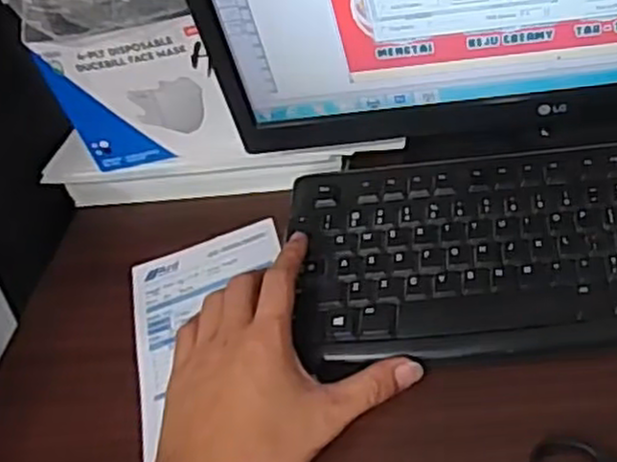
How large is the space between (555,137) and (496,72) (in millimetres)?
125

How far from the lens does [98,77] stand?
0.53 meters

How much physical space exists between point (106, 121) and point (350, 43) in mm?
204

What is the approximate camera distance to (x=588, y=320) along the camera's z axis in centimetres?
42.5

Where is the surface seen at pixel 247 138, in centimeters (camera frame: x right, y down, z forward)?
(-4.1, -6.7, 51.7)

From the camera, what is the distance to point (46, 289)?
1.922ft

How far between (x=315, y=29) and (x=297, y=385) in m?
0.21

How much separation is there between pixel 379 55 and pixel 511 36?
3.43 inches

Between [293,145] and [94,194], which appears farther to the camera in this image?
[94,194]

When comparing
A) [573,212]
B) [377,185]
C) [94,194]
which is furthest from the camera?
[94,194]

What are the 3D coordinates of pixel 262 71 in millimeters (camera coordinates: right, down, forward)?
(-30, -106, 473)

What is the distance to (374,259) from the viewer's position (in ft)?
1.61

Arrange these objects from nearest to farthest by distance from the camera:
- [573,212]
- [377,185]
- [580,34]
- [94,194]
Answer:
[580,34] → [573,212] → [377,185] → [94,194]

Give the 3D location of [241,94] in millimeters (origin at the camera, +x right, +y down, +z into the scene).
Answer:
(-43, -93, 487)

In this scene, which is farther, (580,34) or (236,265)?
(236,265)

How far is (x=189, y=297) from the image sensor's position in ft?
1.81

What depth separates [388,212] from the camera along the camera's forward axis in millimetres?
511

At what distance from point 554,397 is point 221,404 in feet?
0.63

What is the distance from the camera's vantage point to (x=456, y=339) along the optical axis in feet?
1.47

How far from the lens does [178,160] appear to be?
58.4 centimetres

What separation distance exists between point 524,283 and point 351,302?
0.375ft

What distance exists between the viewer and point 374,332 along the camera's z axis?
46.7 centimetres

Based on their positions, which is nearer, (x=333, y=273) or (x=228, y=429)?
(x=228, y=429)
